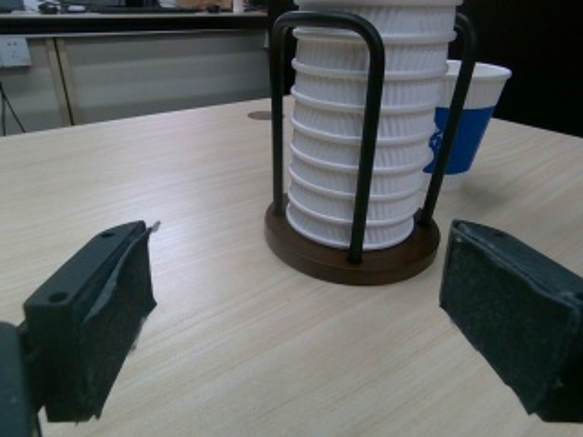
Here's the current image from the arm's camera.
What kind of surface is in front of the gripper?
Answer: It is a light wood-grain tabletop.
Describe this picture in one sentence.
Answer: Two dark gripper fingers reach over a light wooden table toward a stack of white ribbed cups in a rack with black rods, with a blue and white cup behind it.
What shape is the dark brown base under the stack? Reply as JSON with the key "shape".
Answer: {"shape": "round"}
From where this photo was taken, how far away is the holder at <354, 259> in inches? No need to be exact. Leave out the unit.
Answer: 8
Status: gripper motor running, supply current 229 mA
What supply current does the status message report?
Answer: 229 mA
